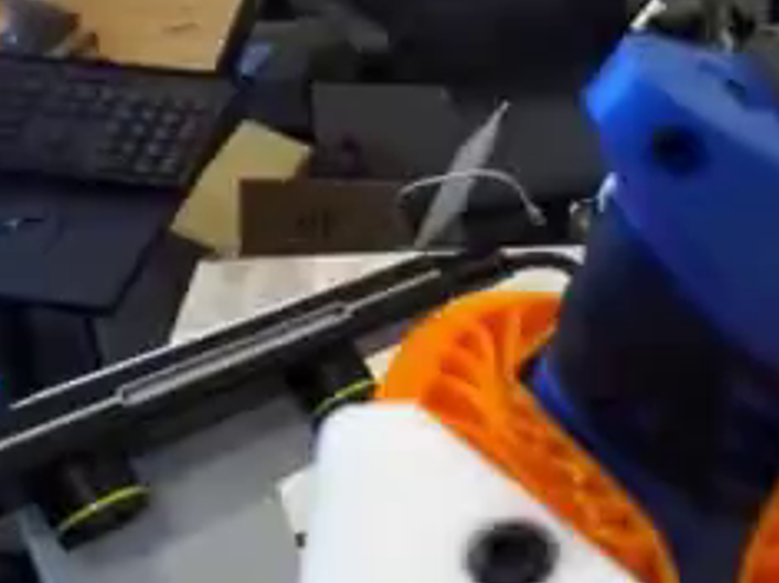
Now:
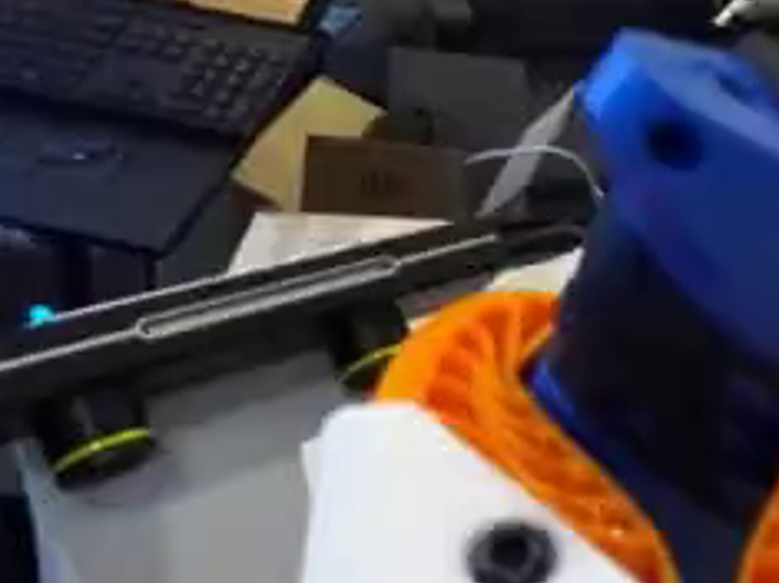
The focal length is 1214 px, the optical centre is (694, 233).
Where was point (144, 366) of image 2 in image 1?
[126, 429]
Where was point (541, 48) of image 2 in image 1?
[463, 70]
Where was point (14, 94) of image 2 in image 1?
out of view
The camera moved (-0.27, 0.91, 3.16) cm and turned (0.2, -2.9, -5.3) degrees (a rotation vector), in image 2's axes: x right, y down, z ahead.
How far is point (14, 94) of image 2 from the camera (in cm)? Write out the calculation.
In image 1: out of view, so can't triangulate
Depth ≈ 98.5 cm
